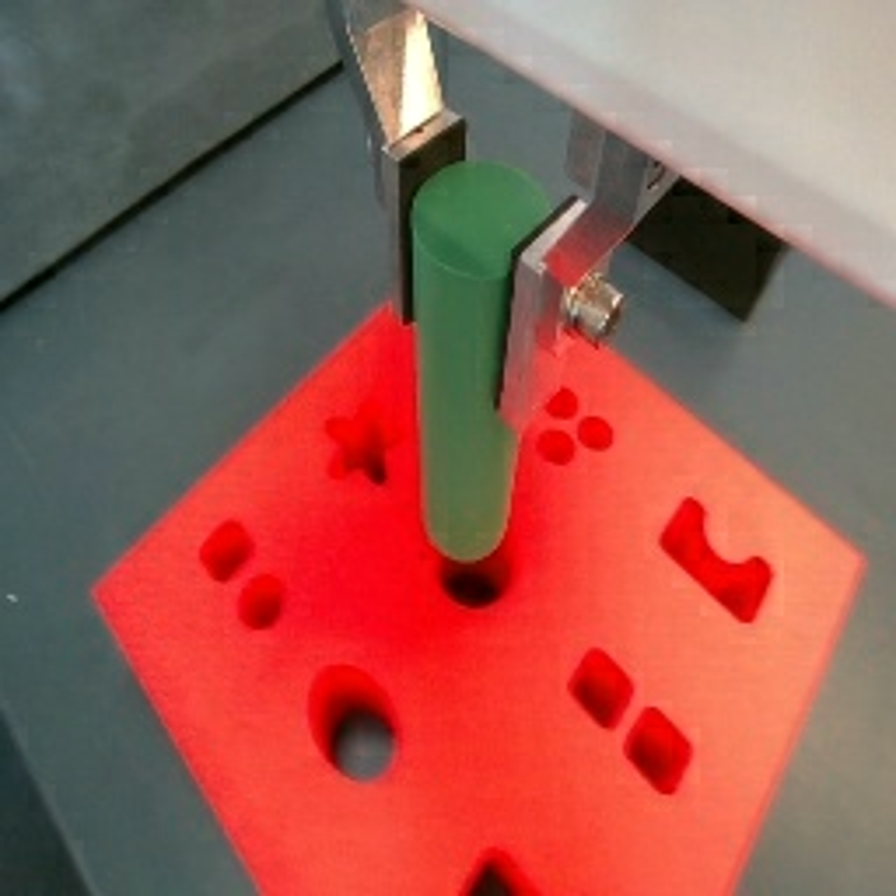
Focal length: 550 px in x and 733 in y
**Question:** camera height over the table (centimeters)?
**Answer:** The camera is at 25.6 centimeters.

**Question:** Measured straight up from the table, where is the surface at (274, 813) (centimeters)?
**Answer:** Its height is 4.9 centimeters.

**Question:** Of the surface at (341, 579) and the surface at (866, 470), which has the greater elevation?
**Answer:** The surface at (341, 579) is higher.

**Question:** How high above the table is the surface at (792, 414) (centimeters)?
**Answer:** It's 0.0 centimeters up.

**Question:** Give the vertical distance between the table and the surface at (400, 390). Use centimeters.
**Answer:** It's 4.9 centimeters up.

